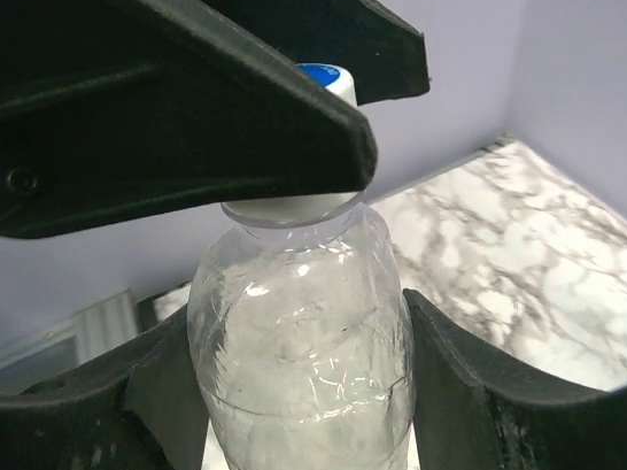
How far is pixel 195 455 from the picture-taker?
0.364 feet

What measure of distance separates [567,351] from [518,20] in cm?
51.3

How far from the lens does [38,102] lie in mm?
72

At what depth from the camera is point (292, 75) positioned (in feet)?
0.22

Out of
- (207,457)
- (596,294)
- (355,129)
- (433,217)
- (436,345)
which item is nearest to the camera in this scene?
(355,129)

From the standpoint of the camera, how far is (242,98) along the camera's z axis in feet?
0.22

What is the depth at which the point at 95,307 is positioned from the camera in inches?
29.15

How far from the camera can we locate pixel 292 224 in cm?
9.1

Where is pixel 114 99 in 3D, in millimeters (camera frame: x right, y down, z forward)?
(-31, -21, 71)

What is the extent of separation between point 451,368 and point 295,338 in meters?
0.03

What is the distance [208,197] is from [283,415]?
0.161 ft

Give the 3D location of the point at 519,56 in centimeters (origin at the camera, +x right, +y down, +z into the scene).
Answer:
(34.6, -29.9, 74.0)

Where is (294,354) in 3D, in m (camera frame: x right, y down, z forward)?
(-0.004, 0.025, 0.094)

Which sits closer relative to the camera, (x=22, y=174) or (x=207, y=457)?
(x=22, y=174)

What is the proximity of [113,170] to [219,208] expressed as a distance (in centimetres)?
64.1

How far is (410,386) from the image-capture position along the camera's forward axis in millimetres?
112

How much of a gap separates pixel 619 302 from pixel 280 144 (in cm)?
67.6

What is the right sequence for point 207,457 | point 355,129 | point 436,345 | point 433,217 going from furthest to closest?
1. point 433,217
2. point 207,457
3. point 436,345
4. point 355,129

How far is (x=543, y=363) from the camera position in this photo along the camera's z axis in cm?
55.5

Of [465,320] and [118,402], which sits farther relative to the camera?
[465,320]

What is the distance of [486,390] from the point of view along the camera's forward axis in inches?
2.65

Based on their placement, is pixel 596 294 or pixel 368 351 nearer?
pixel 368 351

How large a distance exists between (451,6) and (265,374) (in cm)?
68.3
